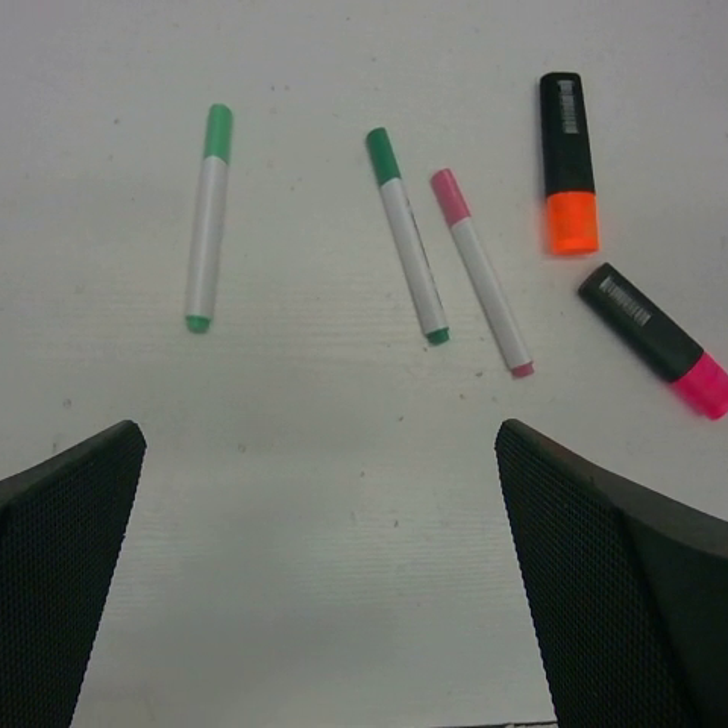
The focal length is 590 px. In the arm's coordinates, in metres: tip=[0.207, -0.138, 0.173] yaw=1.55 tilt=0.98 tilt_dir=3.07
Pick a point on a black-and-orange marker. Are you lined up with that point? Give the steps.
Black-and-orange marker: at (569, 163)
Going straight down, the gripper lands at: (301, 457)
Error right in the image ≈ 0.147 m
Error up in the image ≈ 0.162 m
Image right, in the arm's axes = (cos(yaw), sin(yaw)) = (cos(1.55), sin(1.55)) = (0.021, 1.000)
Image up, in the arm's axes = (-sin(yaw), cos(yaw)) = (-1.000, 0.021)
Move = error right · image right + error up · image up = 0.147 · (0.021, 1.000) + 0.162 · (-1.000, 0.021) = (-0.159, 0.150) m
New position = tip + move = (0.207, -0.138) + (-0.159, 0.150) = (0.048, 0.012) m
Distance to move = √((-0.159)² + 0.150²) = 0.219 m
Lined up (within 0.02 m)? 0.219 ≥ 0.02, so no
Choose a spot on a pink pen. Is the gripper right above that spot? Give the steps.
Pink pen: at (481, 270)
Going straight down, the gripper lands at: (301, 457)
Error right in the image ≈ 0.097 m
Error up in the image ≈ 0.101 m
Image right, in the arm's axes = (cos(yaw), sin(yaw)) = (cos(1.55), sin(1.55)) = (0.021, 1.000)
Image up, in the arm's axes = (-sin(yaw), cos(yaw)) = (-1.000, 0.021)
Move = error right · image right + error up · image up = 0.097 · (0.021, 1.000) + 0.101 · (-1.000, 0.021) = (-0.099, 0.099) m
New position = tip + move = (0.207, -0.138) + (-0.099, 0.099) = (0.108, -0.039) m
Distance to move = √((-0.099)² + 0.099²) = 0.140 m
Lined up (within 0.02 m)? 0.140 ≥ 0.02, so no
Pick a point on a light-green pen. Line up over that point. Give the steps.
Light-green pen: at (207, 213)
Going straight down, the gripper lands at: (301, 457)
Error right in the image ≈ -0.052 m
Error up in the image ≈ 0.128 m
Image right, in the arm's axes = (cos(yaw), sin(yaw)) = (cos(1.55), sin(1.55)) = (0.021, 1.000)
Image up, in the arm's axes = (-sin(yaw), cos(yaw)) = (-1.000, 0.021)
Move = error right · image right + error up · image up = -0.052 · (0.021, 1.000) + 0.128 · (-1.000, 0.021) = (-0.129, -0.049) m
New position = tip + move = (0.207, -0.138) + (-0.129, -0.049) = (0.078, -0.187) m
Distance to move = √((-0.129)² + (-0.049)²) = 0.138 m
Lined up already (within 0.02 m)? 0.138 ≥ 0.02, so no
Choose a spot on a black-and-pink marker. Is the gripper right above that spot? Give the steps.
Black-and-pink marker: at (660, 340)
Going straight down, the gripper lands at: (301, 457)
Error right in the image ≈ 0.196 m
Error up in the image ≈ 0.063 m
Image right, in the arm's axes = (cos(yaw), sin(yaw)) = (cos(1.55), sin(1.55)) = (0.021, 1.000)
Image up, in the arm's axes = (-sin(yaw), cos(yaw)) = (-1.000, 0.021)
Move = error right · image right + error up · image up = 0.196 · (0.021, 1.000) + 0.063 · (-1.000, 0.021) = (-0.059, 0.197) m
New position = tip + move = (0.207, -0.138) + (-0.059, 0.197) = (0.148, 0.059) m
Distance to move = √((-0.059)² + 0.197²) = 0.206 m
Lined up (within 0.02 m)? 0.206 ≥ 0.02, so no
